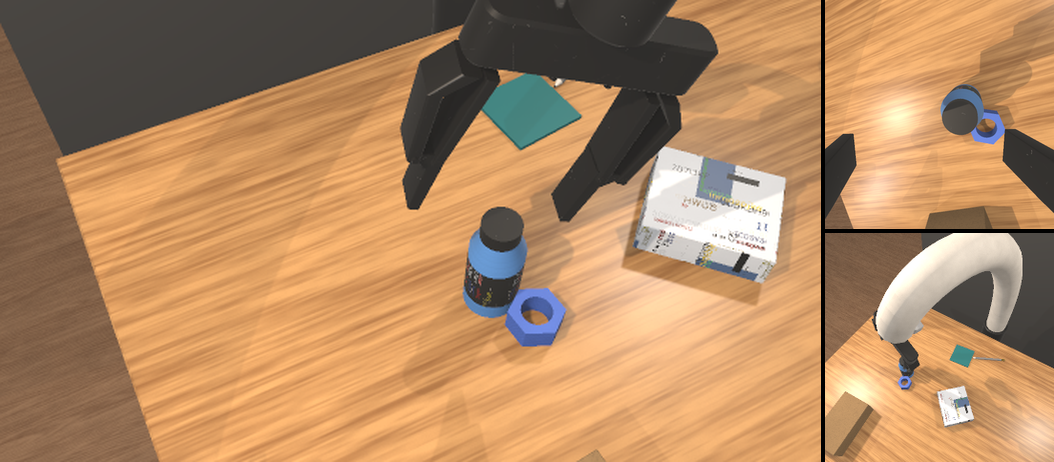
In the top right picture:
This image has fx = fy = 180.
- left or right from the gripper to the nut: right
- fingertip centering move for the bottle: right 3.0 cm and up 1.8 cm
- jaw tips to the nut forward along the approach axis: 10.1 cm
